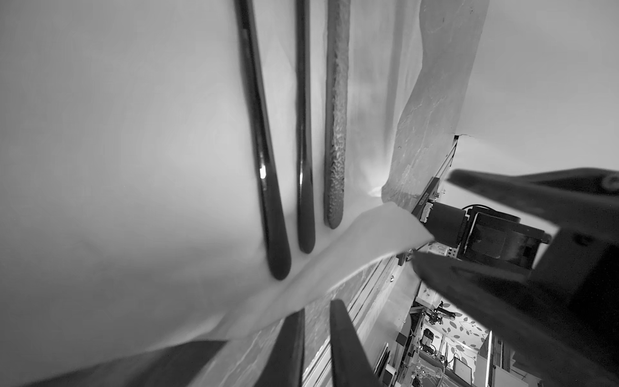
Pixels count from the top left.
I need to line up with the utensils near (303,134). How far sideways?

My estimate is 3 millimetres left.

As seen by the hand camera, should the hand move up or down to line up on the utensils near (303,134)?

That's a move up.

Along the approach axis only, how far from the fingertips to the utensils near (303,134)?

That'd be 26 millimetres.

